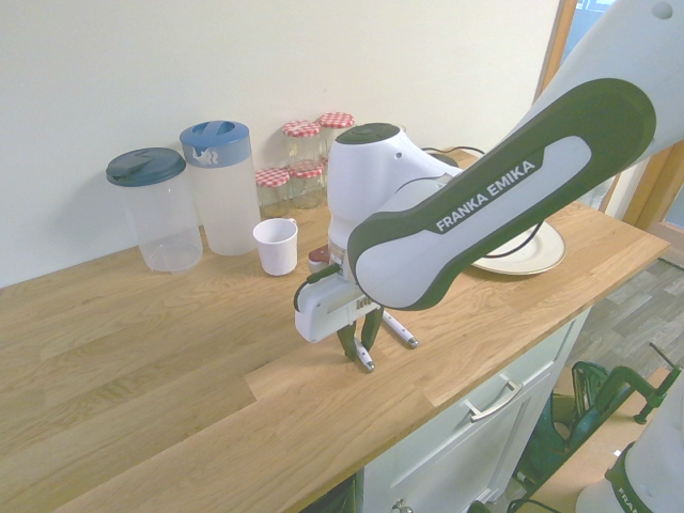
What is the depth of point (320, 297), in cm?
49.3
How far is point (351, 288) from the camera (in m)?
0.520
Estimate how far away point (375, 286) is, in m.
0.368
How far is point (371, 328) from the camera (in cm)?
61.7
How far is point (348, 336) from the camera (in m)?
0.583
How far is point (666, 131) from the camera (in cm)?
25.9
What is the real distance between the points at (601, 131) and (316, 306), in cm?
33.4
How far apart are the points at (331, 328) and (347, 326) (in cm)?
4.0
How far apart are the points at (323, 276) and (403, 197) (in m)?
0.155
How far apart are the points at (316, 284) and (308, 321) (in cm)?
4.5
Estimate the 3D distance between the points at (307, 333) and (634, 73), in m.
0.400
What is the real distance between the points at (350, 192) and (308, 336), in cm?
19.0
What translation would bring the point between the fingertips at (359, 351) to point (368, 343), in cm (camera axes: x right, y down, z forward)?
1.3, -1.2, 0.0
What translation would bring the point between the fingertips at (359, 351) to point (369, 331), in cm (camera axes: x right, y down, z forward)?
1.4, -3.3, -1.6
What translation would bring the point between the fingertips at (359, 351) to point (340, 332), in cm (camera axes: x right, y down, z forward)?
-2.9, -3.6, -4.6
